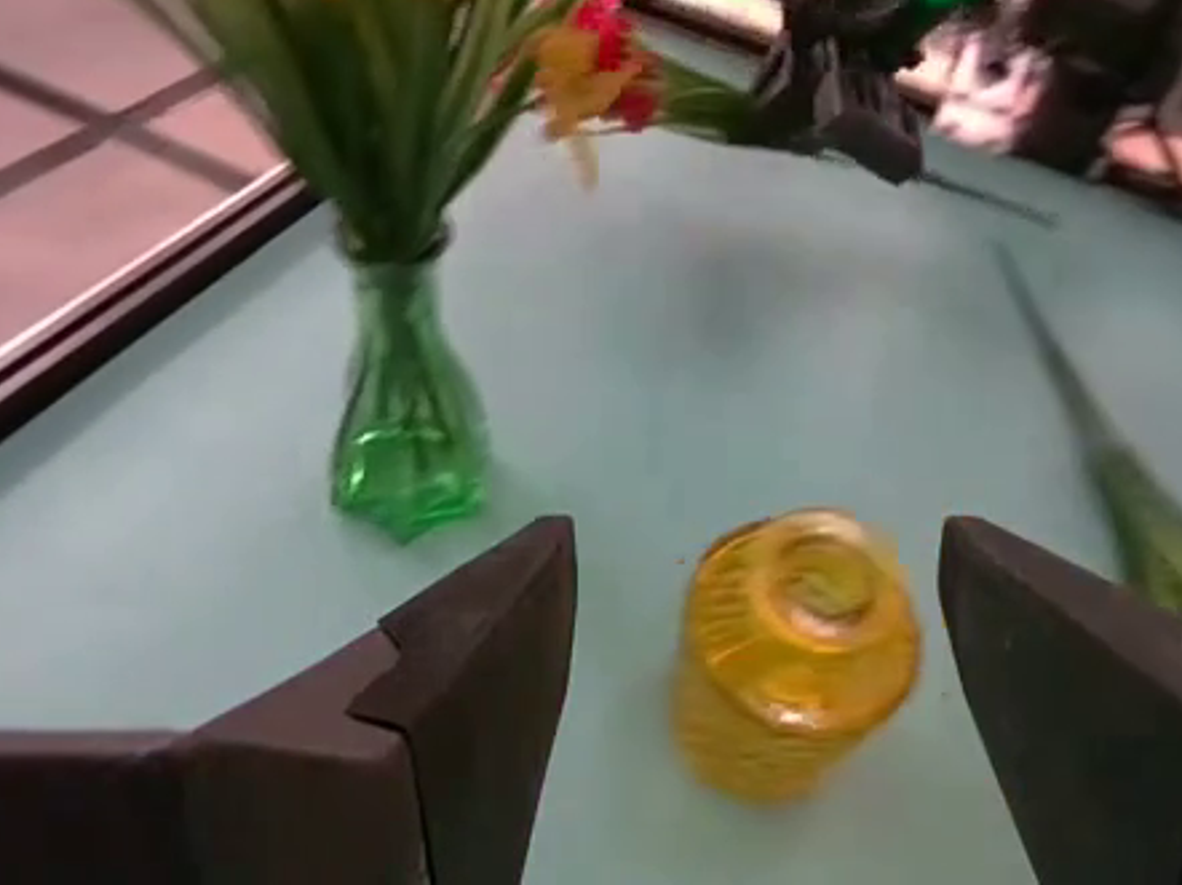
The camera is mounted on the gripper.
- Which way should the camera turn, right or left, for the green vase at (413, 429) to leave the frame before whatever is at the centre of the current view does?
(A) right
(B) left
- (A) right
- Which way should the wrist shift in the image, right or left, to go from hovering above the yellow vase at (800, 653) to hovering above the green vase at (413, 429)?
(A) right
(B) left
- (B) left
- If the photo is rotated 90 degrees clockwise, which ends up farther left: the yellow vase at (800, 653) or the green vase at (413, 429)?
(A) the green vase
(B) the yellow vase
- (B) the yellow vase
